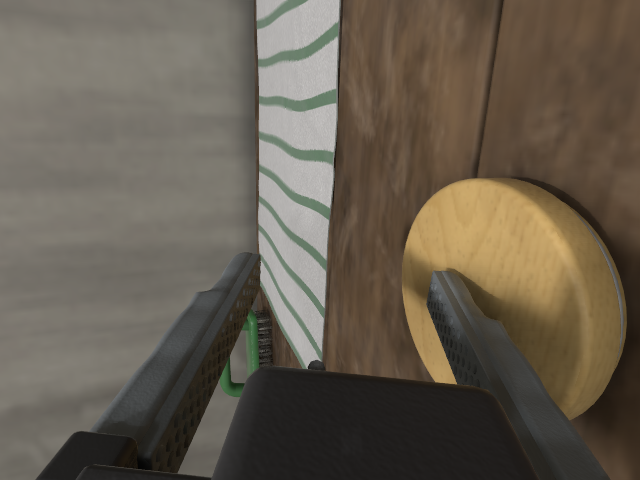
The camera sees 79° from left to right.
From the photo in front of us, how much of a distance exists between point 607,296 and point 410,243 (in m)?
0.089

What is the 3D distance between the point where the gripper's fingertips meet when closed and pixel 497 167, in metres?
0.084

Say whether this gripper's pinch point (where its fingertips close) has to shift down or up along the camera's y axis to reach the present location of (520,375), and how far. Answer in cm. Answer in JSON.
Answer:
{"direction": "down", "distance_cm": 1.8}

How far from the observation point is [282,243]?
52.0cm

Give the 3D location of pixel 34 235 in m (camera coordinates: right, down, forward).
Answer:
(-0.425, -0.007, 0.581)

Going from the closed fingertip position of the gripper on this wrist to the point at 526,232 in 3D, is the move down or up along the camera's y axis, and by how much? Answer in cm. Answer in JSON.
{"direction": "up", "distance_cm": 1.9}

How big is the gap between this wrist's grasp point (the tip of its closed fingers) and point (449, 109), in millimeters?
105

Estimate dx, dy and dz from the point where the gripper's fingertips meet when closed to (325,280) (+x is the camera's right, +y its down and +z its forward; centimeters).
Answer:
(-0.5, 2.2, 21.0)

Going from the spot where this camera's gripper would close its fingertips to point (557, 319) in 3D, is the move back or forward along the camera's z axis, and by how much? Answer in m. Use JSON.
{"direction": "back", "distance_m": 0.046}

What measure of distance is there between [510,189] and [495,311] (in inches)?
1.78

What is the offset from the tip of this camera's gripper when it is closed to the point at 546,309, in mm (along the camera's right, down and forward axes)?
(62, 5, -43)

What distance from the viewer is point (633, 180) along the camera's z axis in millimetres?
122

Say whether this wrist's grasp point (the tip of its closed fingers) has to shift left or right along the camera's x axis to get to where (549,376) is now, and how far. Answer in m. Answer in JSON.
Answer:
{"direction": "right", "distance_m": 0.063}

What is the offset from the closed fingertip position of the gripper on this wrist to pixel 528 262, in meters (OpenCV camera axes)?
(0.059, -0.009, -0.037)

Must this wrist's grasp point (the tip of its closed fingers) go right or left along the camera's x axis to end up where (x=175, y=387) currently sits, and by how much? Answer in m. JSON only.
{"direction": "left", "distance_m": 0.043}

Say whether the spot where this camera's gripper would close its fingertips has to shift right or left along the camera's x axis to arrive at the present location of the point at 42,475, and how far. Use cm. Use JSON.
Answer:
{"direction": "left", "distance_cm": 5.6}

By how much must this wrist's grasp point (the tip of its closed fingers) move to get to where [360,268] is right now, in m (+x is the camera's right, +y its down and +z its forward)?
(0.021, 0.005, 0.140)

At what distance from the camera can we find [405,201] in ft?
0.793

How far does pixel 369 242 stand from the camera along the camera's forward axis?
290 millimetres

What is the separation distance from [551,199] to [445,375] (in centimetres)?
8.9
